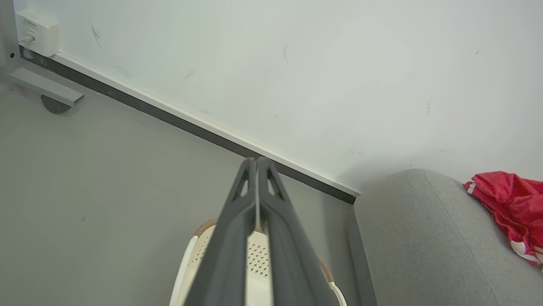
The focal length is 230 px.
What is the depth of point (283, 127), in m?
0.74
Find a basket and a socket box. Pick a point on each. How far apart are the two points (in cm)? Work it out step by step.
Basket: at (182, 270), depth ≈ 33.2 cm
Socket box: at (35, 31), depth ≈ 58.2 cm
Offset in the image plane ≈ 67.3 cm
Depth offset = 58.2 − 33.2 = 25.0 cm
Total distance = √(offset in the image plane² + depth offset²) = √(67.3² + 25.0²) = 71.8 cm
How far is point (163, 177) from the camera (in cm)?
62.5
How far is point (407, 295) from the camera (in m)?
0.46
